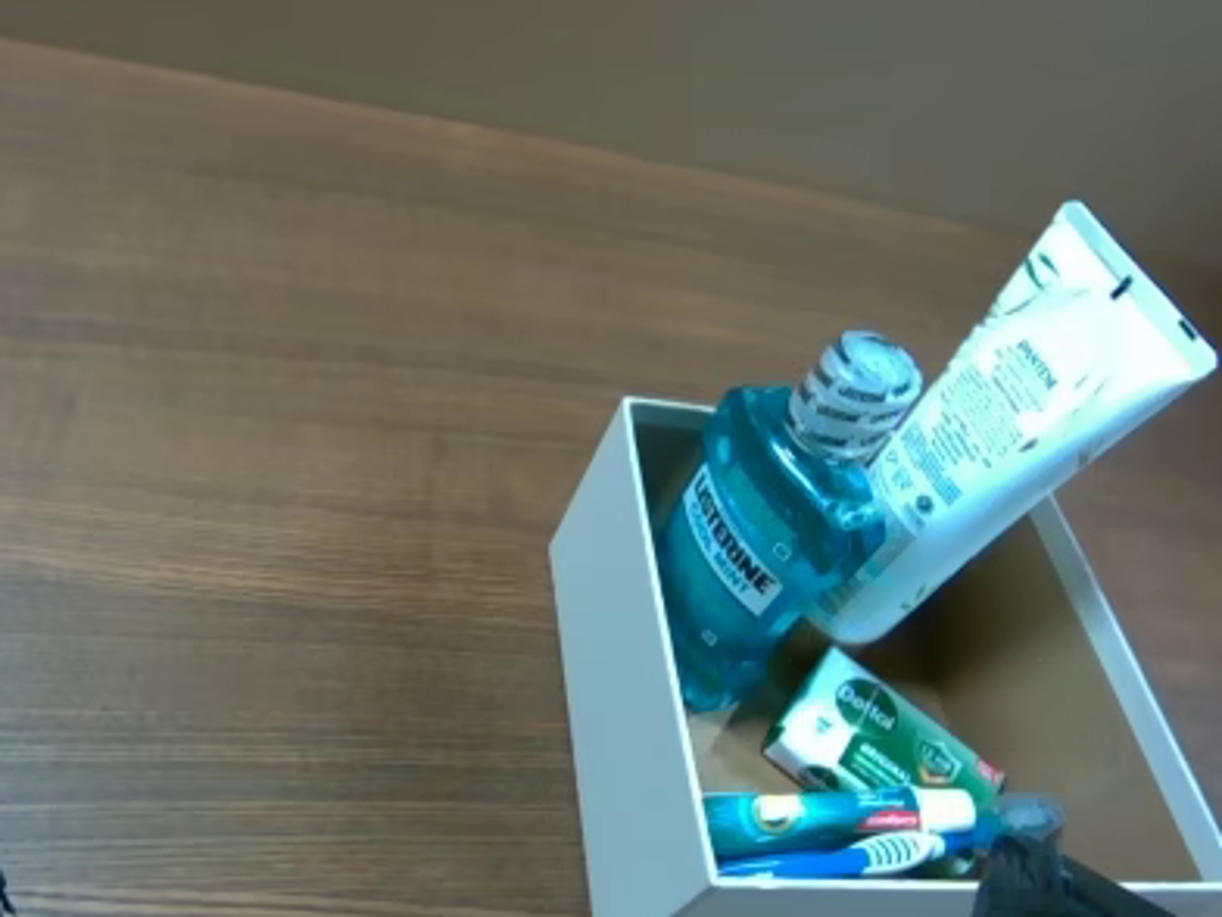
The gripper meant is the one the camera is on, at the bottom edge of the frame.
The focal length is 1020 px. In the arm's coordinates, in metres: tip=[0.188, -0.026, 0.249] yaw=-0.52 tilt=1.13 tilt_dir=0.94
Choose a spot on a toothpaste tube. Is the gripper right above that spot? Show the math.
Toothpaste tube: at (1086, 350)
Where the gripper would land: below the image
Error right in the image ≈ 0.214 m
Error up in the image ≈ 0.211 m
Image right, in the arm's axes = (cos(yaw), sin(yaw)) = (cos(-0.52), sin(-0.52)) = (0.868, -0.497)
Image up, in the arm's axes = (-sin(yaw), cos(yaw)) = (0.497, 0.868)
Move = error right × image right + error up × image up = 0.214 × (0.868, -0.497) + 0.211 × (0.497, 0.868) = (0.291, 0.077) m
New position = tip + move = (0.188, -0.026) + (0.291, 0.077) = (0.479, 0.051) m
Length of the move = √(0.291² + 0.077²) = 0.301 m
Lined up (within 0.02 m)? 0.301 ≥ 0.02, so no
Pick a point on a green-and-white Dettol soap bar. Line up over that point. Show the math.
Green-and-white Dettol soap bar: at (855, 740)
Where the gripper would land: below the image
Error right in the image ≈ 0.206 m
Error up in the image ≈ 0.149 m
Image right, in the arm's axes = (cos(yaw), sin(yaw)) = (cos(-0.52), sin(-0.52)) = (0.868, -0.497)
Image up, in the arm's axes = (-sin(yaw), cos(yaw)) = (0.497, 0.868)
Move = error right × image right + error up × image up = 0.206 × (0.868, -0.497) + 0.149 × (0.497, 0.868) = (0.253, 0.027) m
New position = tip + move = (0.188, -0.026) + (0.253, 0.027) = (0.441, 0.001) m
Length of the move = √(0.253² + 0.027²) = 0.254 m
Lined up before the move (within 0.02 m)? 0.254 ≥ 0.02, so no
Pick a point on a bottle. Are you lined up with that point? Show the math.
Bottle: at (774, 528)
Where the gripper would land: below the image
Error right in the image ≈ 0.135 m
Error up in the image ≈ 0.180 m
Image right, in the arm's axes = (cos(yaw), sin(yaw)) = (cos(-0.52), sin(-0.52)) = (0.868, -0.497)
Image up, in the arm's axes = (-sin(yaw), cos(yaw)) = (0.497, 0.868)
Move = error right × image right + error up × image up = 0.135 × (0.868, -0.497) + 0.180 × (0.497, 0.868) = (0.207, 0.089) m
New position = tip + move = (0.188, -0.026) + (0.207, 0.089) = (0.395, 0.063) m
Length of the move = √(0.207² + 0.089²) = 0.225 m
Lined up (within 0.02 m)? 0.225 ≥ 0.02, so no
